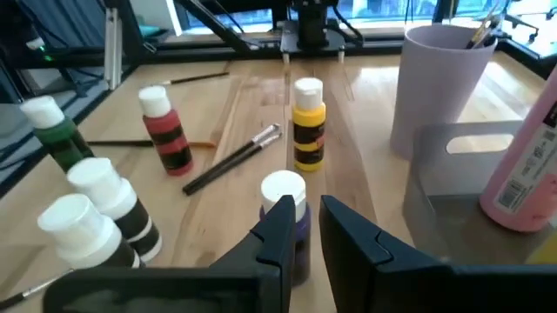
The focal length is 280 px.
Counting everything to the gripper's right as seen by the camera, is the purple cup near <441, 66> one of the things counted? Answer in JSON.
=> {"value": "yes"}
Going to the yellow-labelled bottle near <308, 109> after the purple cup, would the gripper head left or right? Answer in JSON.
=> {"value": "left"}
